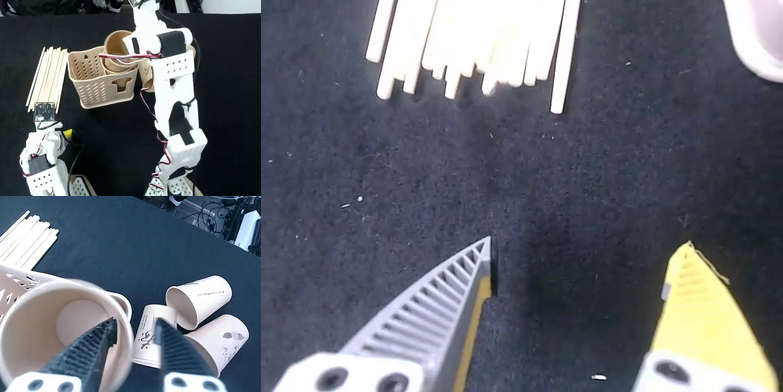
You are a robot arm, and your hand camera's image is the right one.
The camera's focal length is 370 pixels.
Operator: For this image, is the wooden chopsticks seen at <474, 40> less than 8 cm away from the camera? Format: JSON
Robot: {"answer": false}
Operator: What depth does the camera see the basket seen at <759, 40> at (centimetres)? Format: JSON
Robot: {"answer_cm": 13.0}
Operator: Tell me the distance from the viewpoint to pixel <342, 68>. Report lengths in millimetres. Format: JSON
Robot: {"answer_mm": 170}
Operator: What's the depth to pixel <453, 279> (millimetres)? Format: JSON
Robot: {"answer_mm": 107}
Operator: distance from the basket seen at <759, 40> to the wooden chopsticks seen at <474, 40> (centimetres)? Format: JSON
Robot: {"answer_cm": 10.5}
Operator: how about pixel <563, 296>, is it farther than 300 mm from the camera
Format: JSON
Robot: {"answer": false}
